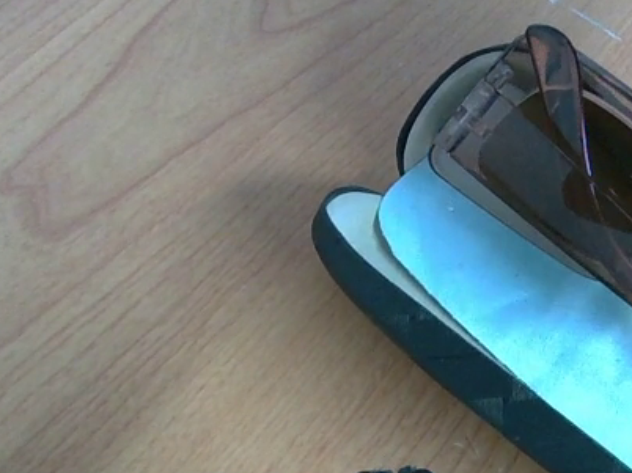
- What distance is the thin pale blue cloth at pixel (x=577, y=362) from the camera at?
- 16.6 cm
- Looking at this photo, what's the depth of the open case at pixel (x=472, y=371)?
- 12.2 cm
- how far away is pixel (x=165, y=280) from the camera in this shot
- 16.8 cm
